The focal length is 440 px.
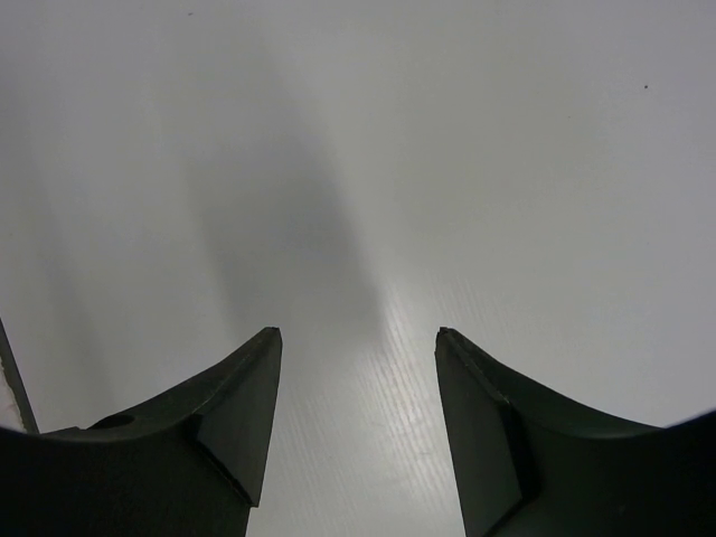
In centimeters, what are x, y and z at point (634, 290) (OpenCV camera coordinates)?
(21.8, 1.3, 35.5)

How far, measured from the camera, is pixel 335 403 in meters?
0.34

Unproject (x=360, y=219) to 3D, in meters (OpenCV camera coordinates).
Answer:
(-0.004, -0.042, 0.344)

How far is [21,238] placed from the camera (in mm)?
331

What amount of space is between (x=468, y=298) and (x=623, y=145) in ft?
0.59

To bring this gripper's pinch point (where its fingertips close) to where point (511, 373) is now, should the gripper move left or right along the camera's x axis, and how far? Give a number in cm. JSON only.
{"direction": "right", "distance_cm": 3.7}

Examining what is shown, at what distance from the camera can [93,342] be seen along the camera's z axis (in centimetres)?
33.1

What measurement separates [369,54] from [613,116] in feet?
0.68

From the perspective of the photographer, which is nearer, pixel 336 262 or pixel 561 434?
pixel 561 434

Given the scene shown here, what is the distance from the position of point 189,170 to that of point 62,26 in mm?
148

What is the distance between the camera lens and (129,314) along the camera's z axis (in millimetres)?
333

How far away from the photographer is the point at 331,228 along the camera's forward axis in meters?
0.34

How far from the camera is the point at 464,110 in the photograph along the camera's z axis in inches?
13.82

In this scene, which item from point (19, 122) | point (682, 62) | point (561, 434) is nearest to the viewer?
point (561, 434)

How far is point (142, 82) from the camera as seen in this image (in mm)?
338

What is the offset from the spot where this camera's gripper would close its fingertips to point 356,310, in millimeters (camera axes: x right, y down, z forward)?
(-5, 7, 193)

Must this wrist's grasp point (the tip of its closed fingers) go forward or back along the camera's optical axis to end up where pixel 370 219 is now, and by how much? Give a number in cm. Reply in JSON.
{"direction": "forward", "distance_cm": 19.6}

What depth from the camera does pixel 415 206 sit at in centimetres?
34.7

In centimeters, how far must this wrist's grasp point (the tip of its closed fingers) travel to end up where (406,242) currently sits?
20.5

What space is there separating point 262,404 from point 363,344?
22.3cm

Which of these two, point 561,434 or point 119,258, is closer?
point 561,434

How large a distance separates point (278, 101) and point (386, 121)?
86mm

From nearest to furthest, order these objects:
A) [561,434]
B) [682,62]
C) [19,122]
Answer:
1. [561,434]
2. [19,122]
3. [682,62]

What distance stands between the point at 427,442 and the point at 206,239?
233 mm

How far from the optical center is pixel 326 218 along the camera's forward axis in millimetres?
343

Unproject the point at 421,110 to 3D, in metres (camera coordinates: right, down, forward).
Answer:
(0.044, -0.130, 0.349)
